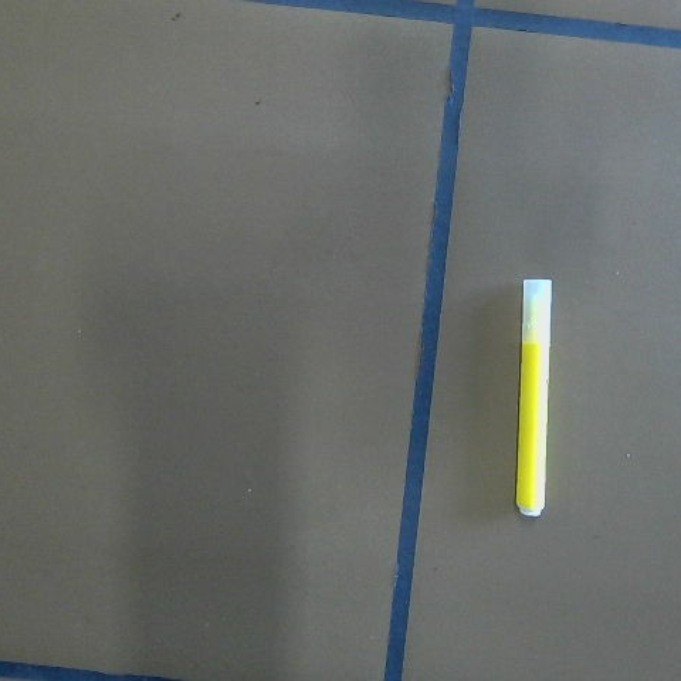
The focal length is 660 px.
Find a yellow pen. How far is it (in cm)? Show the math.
Location: (538, 290)
Edge pixels: (529, 515), (538, 280)
Size in pixels = sqrt((538 - 529)**2 + (515 - 280)**2) = 235 px
Real size ~ 13.2 cm
Depth = focal length * real size / size in pixels = 660 * 13.2 / 235 = 37.1 cm
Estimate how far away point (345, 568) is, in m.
0.377
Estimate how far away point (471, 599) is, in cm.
37.9
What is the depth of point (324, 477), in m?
0.375
